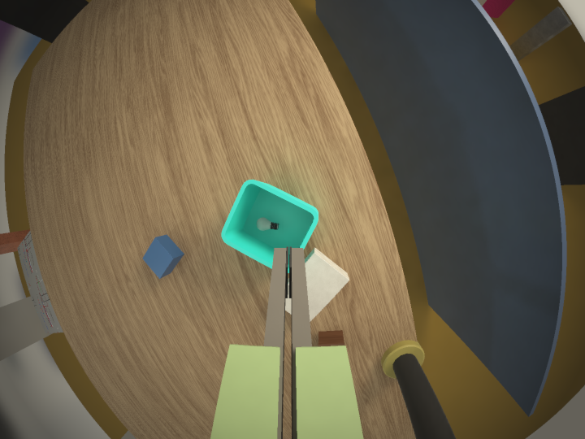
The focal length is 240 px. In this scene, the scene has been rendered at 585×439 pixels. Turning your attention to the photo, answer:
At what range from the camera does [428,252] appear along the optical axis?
1029mm

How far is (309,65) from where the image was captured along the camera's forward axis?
0.366m

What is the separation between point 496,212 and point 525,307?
269 mm

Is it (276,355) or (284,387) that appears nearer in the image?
(276,355)

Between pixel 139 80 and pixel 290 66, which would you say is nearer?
pixel 290 66

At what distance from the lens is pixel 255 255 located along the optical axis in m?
0.318

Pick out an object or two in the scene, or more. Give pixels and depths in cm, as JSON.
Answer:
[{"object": "box", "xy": [320, 282], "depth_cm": 35.8}, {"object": "bulb", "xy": [266, 224], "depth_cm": 37.6}, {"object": "cube", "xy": [331, 338], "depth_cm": 37.6}, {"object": "block", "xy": [162, 256], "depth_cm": 38.7}]

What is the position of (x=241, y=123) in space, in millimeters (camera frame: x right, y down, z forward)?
(-90, -170, 389)

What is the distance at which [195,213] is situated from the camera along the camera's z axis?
413 mm

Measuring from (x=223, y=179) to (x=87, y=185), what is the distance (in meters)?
0.413

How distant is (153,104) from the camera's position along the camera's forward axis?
40.7 centimetres

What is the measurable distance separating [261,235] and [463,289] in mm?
827

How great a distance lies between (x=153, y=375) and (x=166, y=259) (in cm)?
39.9

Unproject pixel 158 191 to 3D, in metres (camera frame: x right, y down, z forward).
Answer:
(-0.269, -0.056, 0.419)

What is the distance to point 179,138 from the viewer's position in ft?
1.329

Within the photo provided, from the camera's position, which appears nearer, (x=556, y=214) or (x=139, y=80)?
(x=556, y=214)

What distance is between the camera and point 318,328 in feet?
1.326

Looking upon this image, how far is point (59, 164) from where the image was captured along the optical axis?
46.1cm
